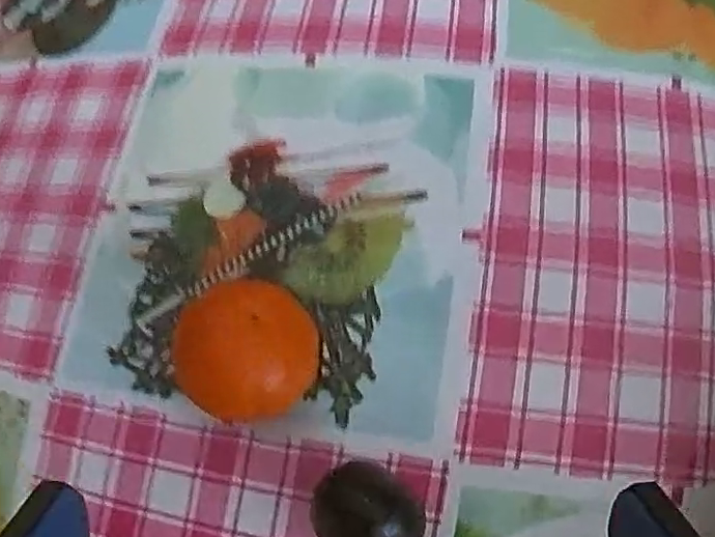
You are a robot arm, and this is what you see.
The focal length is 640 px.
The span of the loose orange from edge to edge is 3.6 cm.
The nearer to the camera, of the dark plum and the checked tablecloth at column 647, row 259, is the dark plum.
